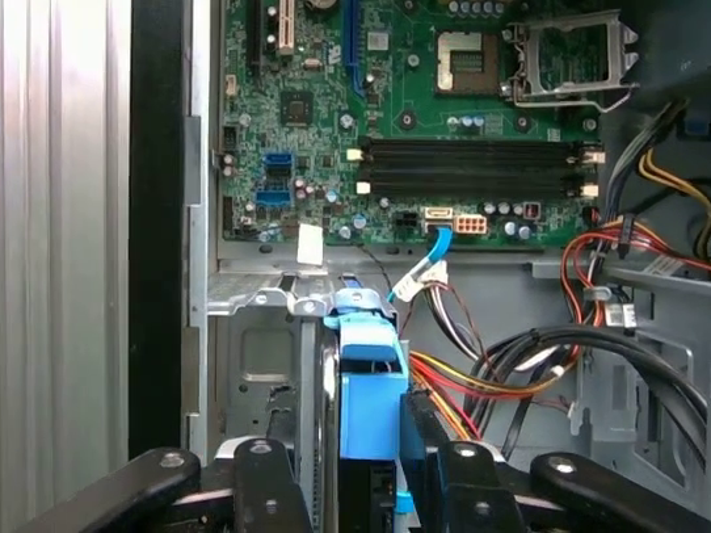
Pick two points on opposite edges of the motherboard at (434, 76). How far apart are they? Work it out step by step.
Physical size ≈ 24.4 cm
Edge pixels: (223, 76), (619, 76)
Size in the image = 619 - 223 = 396 px
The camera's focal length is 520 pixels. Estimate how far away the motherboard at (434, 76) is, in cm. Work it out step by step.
Depth = focal length * physical size / size in the image = 520 * 24.4 / 396 = 32.0 cm
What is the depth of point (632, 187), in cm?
34.5
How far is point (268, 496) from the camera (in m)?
0.091
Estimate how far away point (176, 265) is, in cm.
18.2
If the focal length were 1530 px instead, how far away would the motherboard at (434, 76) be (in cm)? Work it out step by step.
Depth = focal length * physical size / size in the image = 1530 * 24.4 / 396 = 94.3 cm
